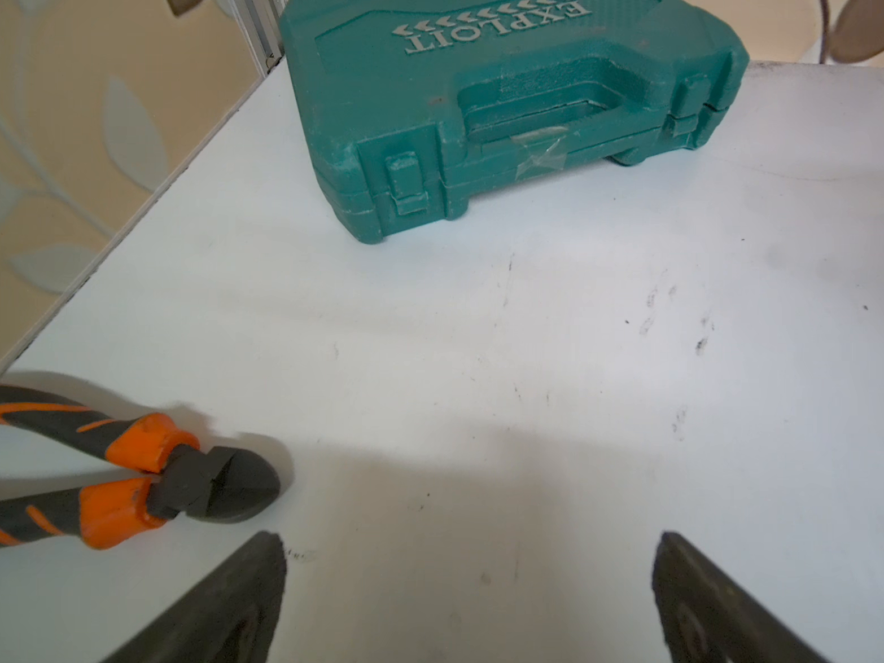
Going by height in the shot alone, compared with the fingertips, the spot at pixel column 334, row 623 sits lower.
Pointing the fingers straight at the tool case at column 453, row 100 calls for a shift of 0.7 cm left and 10.2 cm up.
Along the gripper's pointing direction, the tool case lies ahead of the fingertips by 15.0 cm.
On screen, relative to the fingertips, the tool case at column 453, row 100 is higher.
